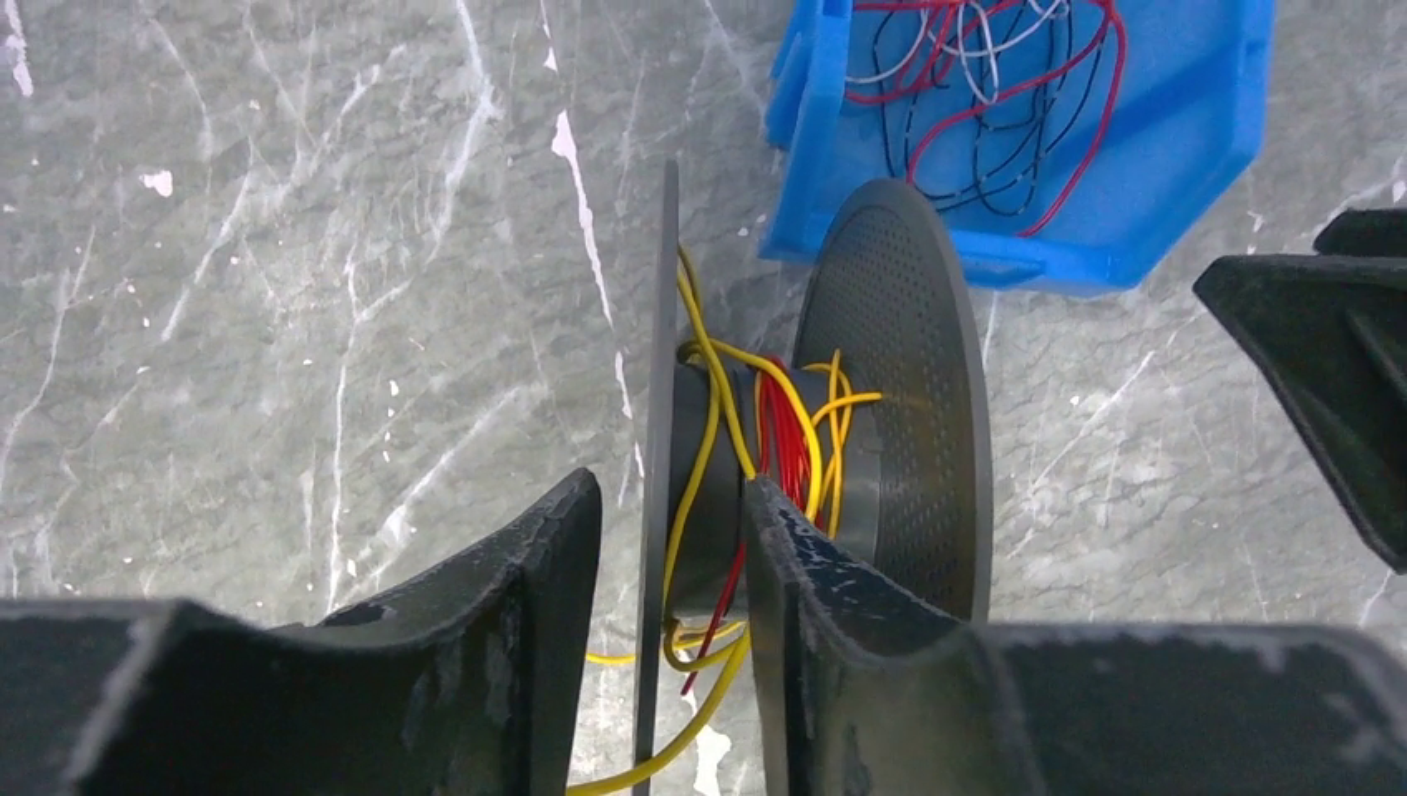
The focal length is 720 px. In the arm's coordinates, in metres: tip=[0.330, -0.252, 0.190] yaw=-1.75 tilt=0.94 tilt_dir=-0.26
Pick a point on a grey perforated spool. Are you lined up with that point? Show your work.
Grey perforated spool: at (886, 310)
Where the gripper would land if it went straight down: (647, 459)
Gap right in the image ≈ 0.058 m
Gap up in the image ≈ 0.044 m
Image right, in the arm's axes = (cos(yaw), sin(yaw)) = (cos(-1.75), sin(-1.75)) = (-0.178, -0.984)
Image up, in the arm's axes = (-sin(yaw), cos(yaw)) = (0.984, -0.178)
Move = gap right × image right + gap up × image up = 0.058 × (-0.178, -0.984) + 0.044 × (0.984, -0.178) = (0.033, -0.065) m
Target = tip + move = (0.330, -0.252) + (0.033, -0.065) = (0.363, -0.317) m
Distance to move = √(0.033² + (-0.065)²) = 0.073 m
Lined up (within 0.02 m)? 0.073 ≥ 0.02, so no
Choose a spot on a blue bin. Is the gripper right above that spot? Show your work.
Blue bin: at (1180, 148)
Where the gripper would land if it went straight down: (647, 459)
Gap right in the image ≈ 0.188 m
Gap up in the image ≈ 0.115 m
Image right, in the arm's axes = (cos(yaw), sin(yaw)) = (cos(-1.75), sin(-1.75)) = (-0.178, -0.984)
Image up, in the arm's axes = (-sin(yaw), cos(yaw)) = (0.984, -0.178)
Move = gap right × image right + gap up × image up = 0.188 × (-0.178, -0.984) + 0.115 × (0.984, -0.178) = (0.080, -0.205) m
Target = tip + move = (0.330, -0.252) + (0.080, -0.205) = (0.410, -0.457) m
Distance to move = √(0.080² + (-0.205)²) = 0.220 m
Lined up (within 0.02 m)? 0.220 ≥ 0.02, so no
